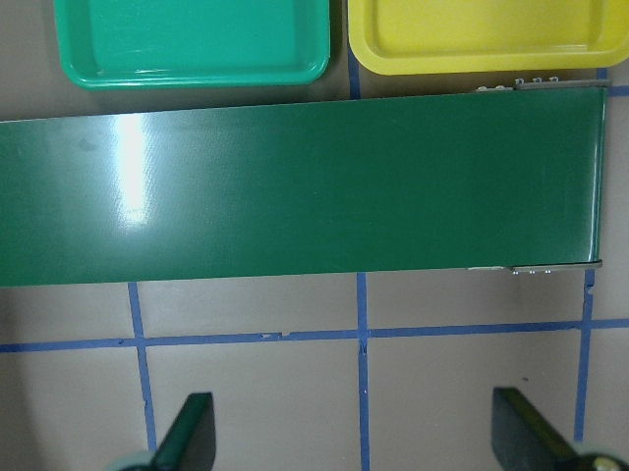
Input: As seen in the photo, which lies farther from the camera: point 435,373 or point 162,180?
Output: point 435,373
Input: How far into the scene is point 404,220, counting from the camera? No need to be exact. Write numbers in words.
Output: sixteen inches
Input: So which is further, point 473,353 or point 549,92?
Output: point 473,353
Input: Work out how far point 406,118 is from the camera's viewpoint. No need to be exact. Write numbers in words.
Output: fifteen inches
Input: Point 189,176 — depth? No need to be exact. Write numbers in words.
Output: sixteen inches
